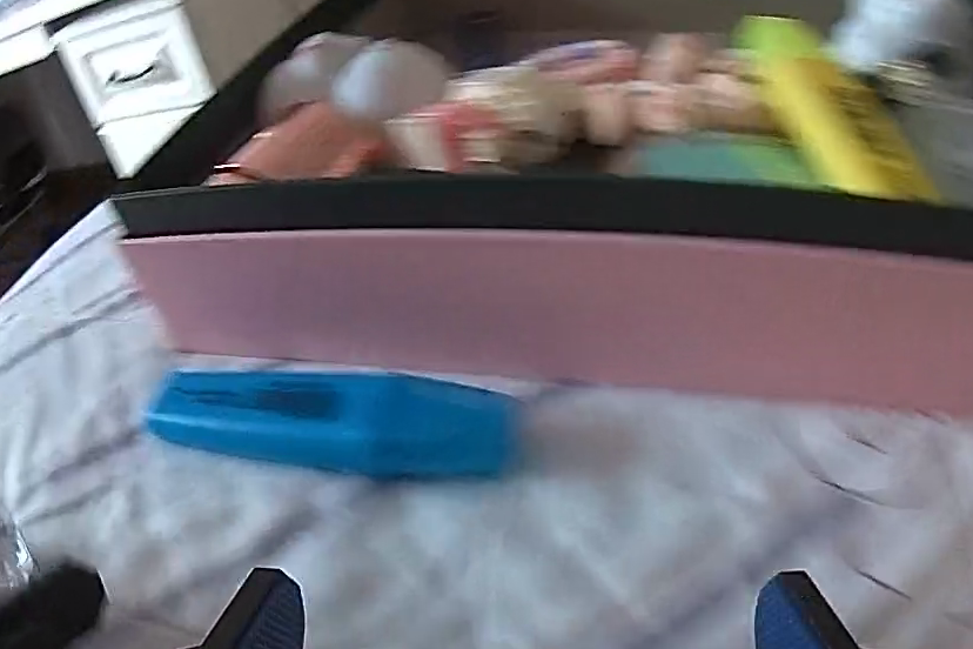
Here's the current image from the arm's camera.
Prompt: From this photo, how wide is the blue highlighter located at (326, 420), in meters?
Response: Roughly 0.024 meters.

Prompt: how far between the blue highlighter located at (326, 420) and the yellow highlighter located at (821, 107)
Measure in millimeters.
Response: Roughly 146 millimeters.

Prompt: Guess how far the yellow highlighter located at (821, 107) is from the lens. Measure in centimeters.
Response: Roughly 16.4 centimeters.

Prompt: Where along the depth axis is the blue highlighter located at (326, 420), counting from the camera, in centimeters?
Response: Roughly 16.6 centimeters.

